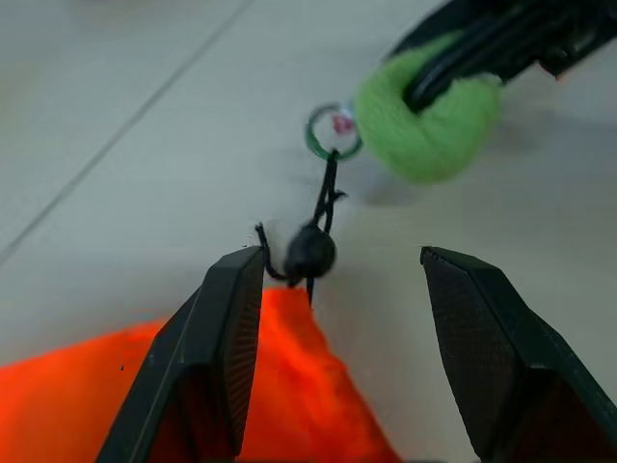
- Depth to the black bead near x=310, y=253, please.
- The depth is 12.9 centimeters.
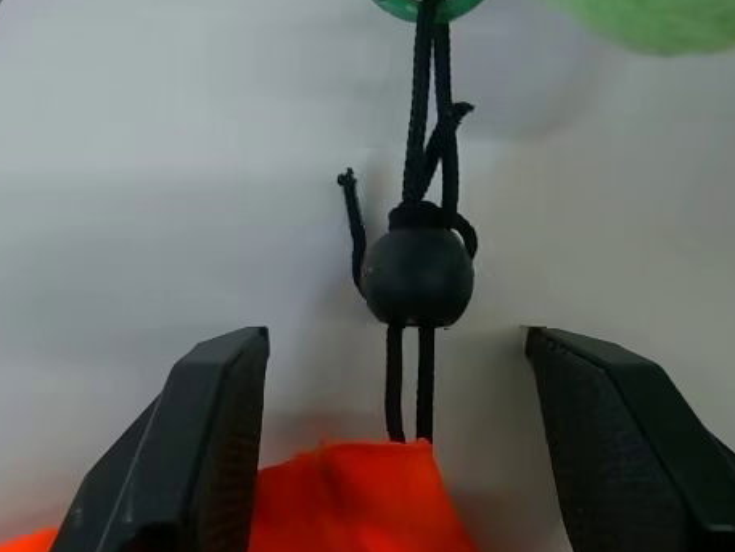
- Depth to the spot at pixel x=425, y=144, please.
- The depth is 11.4 centimeters.
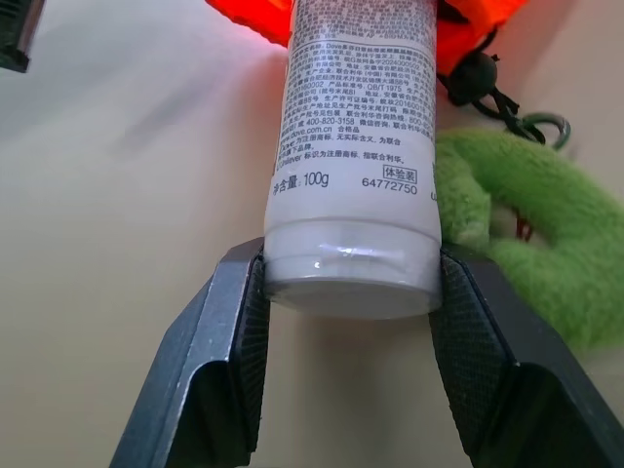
- Depth to the white tube near x=356, y=128, please.
- The depth is 8.8 centimeters.
